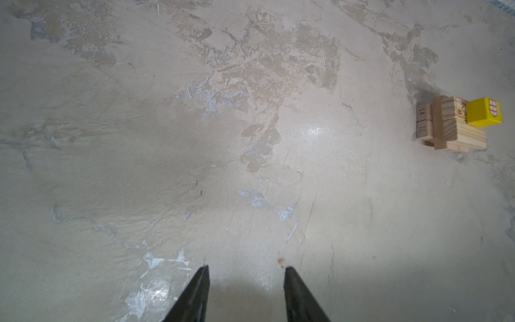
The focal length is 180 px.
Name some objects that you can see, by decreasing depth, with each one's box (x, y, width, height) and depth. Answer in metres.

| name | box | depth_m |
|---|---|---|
| wooden block | [416, 102, 16, 20] | 0.277 |
| wooden block | [417, 119, 16, 22] | 0.271 |
| wooden block | [431, 96, 18, 53] | 0.262 |
| wooden block | [435, 141, 35, 12] | 0.253 |
| wooden block | [441, 97, 27, 24] | 0.246 |

